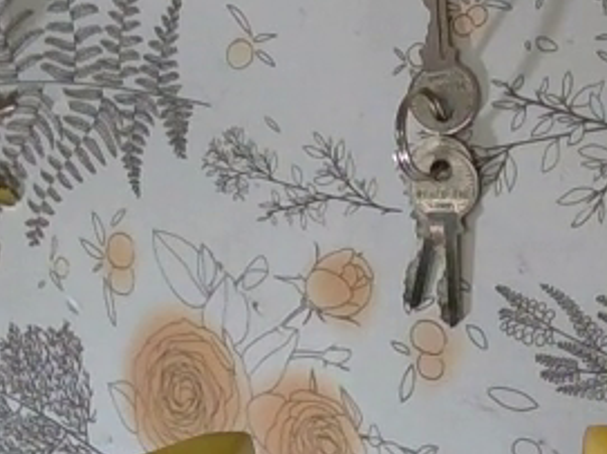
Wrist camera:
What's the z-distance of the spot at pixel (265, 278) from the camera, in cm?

22.5

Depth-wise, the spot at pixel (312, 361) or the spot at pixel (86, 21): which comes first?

spot at pixel (312, 361)

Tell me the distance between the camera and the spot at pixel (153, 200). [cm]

24.6

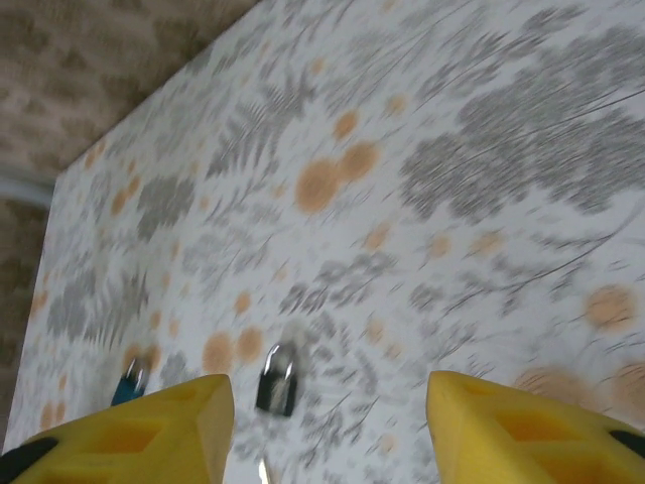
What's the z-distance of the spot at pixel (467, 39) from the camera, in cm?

27.3

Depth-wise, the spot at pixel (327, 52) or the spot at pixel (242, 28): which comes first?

spot at pixel (327, 52)

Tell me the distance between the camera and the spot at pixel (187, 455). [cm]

6.6

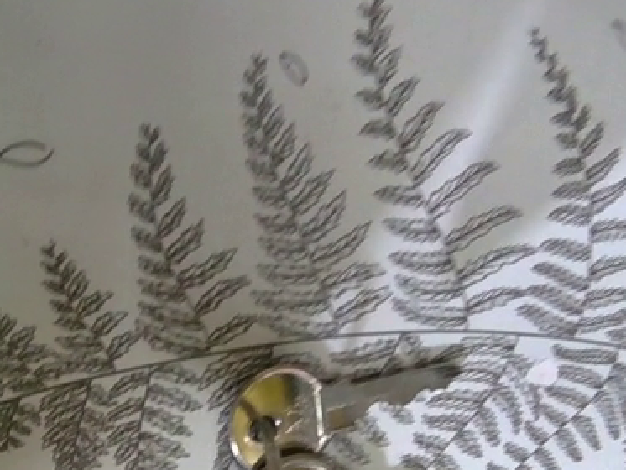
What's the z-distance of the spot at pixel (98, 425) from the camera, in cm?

9.5

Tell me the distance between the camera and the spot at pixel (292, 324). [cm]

10.4

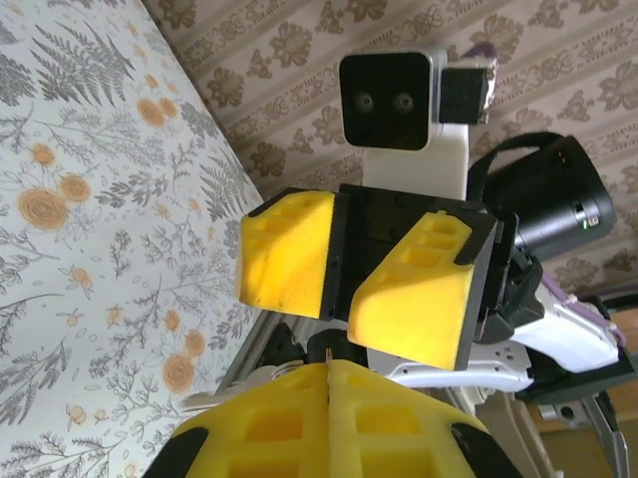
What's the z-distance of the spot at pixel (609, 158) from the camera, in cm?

58.8

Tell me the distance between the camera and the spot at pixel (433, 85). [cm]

15.8

